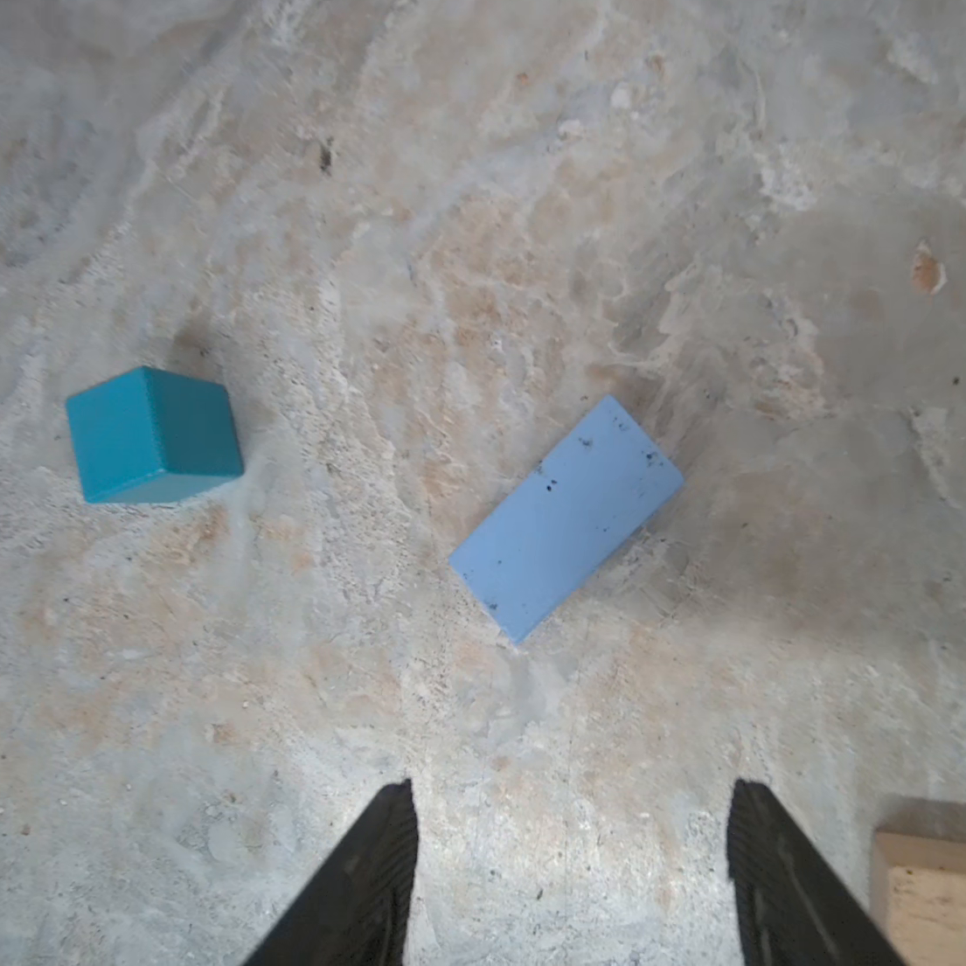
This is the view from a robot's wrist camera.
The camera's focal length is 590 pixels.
| the light blue brick at <608, 476> estimated length | 60 mm |
| gripper opening for the light blue brick at <608, 476> | 28 mm |
| measured depth of the light blue brick at <608, 476> | 151 mm |
| range to the teal cube at <153, 432> | 161 mm |
